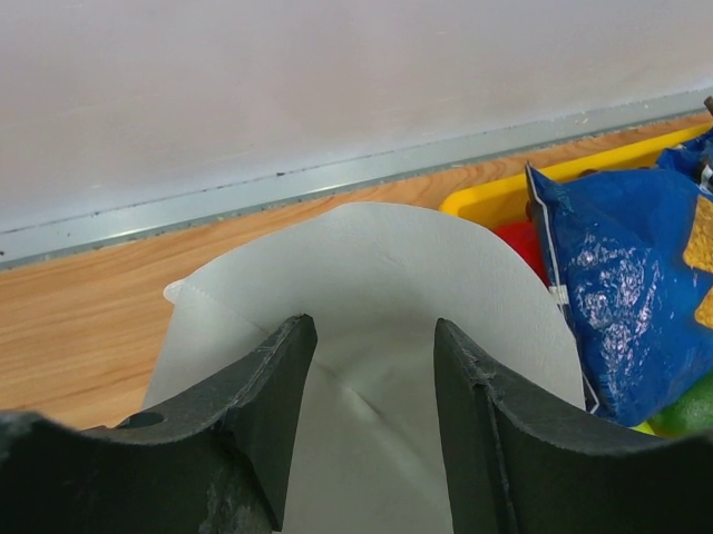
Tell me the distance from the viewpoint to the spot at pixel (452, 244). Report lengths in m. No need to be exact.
Roughly 0.15 meters.
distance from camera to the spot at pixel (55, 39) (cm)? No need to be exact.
Close to 21 centimeters.
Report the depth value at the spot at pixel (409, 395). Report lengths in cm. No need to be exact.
Estimated at 17 centimeters.
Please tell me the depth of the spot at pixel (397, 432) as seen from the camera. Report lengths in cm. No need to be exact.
Maybe 16 centimeters.
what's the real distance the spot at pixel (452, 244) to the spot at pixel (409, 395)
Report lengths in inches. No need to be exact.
I get 2 inches.
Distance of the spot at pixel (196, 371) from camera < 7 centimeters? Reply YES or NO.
NO
